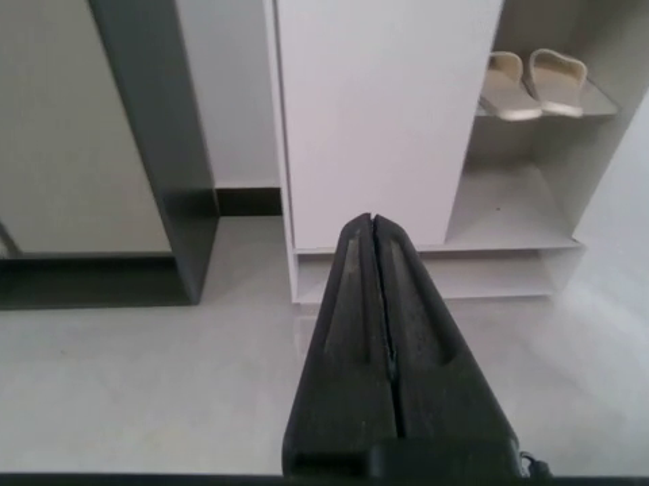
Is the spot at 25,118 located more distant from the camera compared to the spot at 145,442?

Nope.

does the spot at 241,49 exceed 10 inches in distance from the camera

Yep.

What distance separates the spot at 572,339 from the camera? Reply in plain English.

Approximately 29.3 inches.

